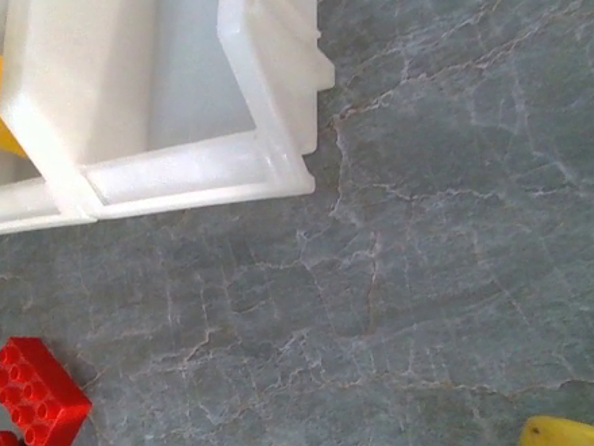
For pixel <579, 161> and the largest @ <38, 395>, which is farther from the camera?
the largest @ <38, 395>

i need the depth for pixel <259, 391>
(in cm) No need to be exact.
approx. 22 centimetres

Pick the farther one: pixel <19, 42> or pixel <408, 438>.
pixel <19, 42>

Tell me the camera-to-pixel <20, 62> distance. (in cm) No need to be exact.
approx. 22 centimetres

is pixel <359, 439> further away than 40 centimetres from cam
nope

